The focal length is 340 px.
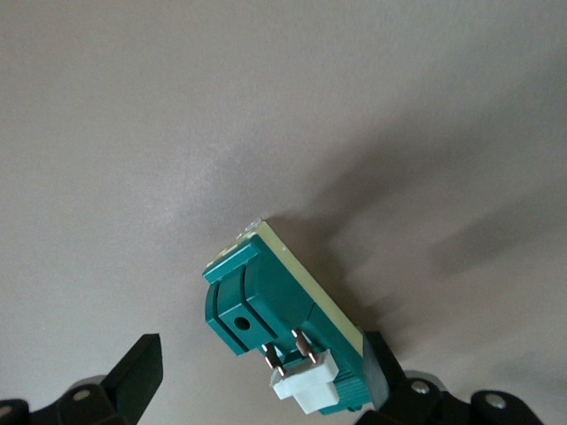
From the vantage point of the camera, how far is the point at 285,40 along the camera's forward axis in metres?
0.156

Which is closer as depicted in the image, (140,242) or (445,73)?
(445,73)

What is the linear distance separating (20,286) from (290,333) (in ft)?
0.849

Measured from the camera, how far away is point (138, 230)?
0.230m

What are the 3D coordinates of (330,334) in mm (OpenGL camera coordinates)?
(24, -66, -188)

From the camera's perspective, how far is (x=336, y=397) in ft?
0.593

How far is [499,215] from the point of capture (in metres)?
0.161

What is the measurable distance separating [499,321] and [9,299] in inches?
15.27

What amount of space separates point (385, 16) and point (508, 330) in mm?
171

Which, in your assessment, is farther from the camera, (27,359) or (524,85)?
(27,359)

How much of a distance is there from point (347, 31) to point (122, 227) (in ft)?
0.606

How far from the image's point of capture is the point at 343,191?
0.178m

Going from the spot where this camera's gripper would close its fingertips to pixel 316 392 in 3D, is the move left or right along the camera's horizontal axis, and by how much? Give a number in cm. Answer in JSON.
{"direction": "right", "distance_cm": 2.7}

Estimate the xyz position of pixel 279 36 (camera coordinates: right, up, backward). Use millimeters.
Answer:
(-3, 81, -156)

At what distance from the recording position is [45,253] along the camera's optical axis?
0.877 feet

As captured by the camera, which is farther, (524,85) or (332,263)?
(332,263)

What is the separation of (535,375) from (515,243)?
0.086m

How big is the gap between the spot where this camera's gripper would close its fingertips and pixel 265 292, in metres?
0.022

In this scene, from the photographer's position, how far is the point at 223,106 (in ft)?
0.582

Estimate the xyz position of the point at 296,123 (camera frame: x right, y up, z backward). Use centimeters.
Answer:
(0.5, 4.5, -17.0)

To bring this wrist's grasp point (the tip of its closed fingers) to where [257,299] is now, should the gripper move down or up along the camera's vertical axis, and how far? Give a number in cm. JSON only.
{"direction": "up", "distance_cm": 1.9}

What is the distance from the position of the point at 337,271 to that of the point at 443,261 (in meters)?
0.057

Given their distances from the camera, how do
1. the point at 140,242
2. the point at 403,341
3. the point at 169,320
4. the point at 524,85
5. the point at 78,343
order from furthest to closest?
the point at 78,343 > the point at 169,320 > the point at 140,242 > the point at 403,341 > the point at 524,85

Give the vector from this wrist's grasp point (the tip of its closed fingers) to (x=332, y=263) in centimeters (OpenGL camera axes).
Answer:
(3.8, 3.1, -3.4)

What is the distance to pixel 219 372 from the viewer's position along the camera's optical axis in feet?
0.874

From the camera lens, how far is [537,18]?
0.128 m

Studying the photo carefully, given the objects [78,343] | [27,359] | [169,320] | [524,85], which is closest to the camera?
[524,85]
